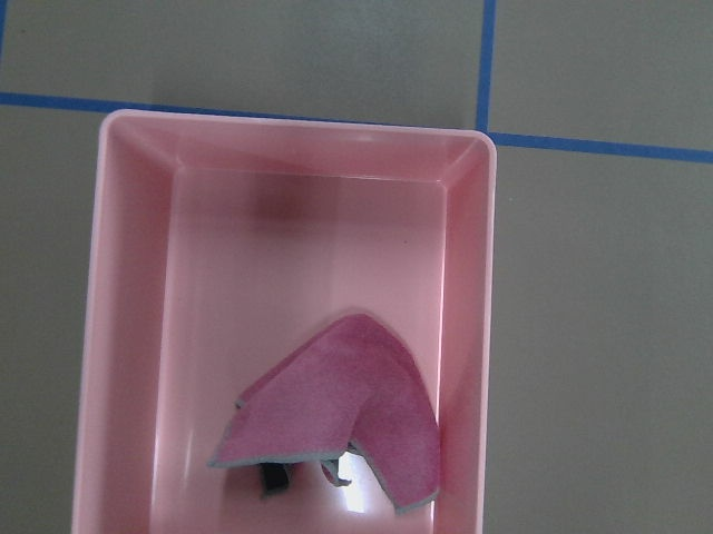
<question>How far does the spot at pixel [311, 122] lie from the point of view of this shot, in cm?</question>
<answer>32.7</answer>
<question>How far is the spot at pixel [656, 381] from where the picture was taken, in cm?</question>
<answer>41.7</answer>
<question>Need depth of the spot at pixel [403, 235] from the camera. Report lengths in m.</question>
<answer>0.420</answer>
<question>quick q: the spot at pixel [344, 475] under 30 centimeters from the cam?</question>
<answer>nope</answer>
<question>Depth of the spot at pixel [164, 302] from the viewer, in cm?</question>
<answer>41.1</answer>
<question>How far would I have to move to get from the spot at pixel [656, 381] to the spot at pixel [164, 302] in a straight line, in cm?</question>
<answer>40.2</answer>
